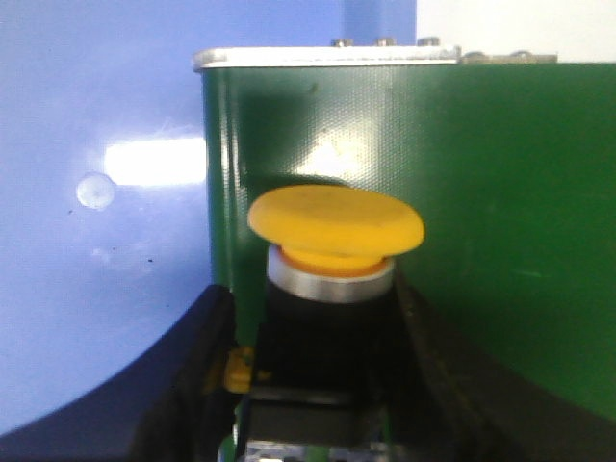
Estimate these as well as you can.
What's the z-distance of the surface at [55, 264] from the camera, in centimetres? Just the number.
21.0
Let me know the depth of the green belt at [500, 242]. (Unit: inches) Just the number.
6.2
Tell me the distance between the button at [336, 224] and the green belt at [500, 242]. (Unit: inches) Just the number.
3.0
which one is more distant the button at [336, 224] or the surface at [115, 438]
button at [336, 224]
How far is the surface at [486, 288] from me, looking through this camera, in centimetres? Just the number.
15.8
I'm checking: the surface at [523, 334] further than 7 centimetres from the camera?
yes
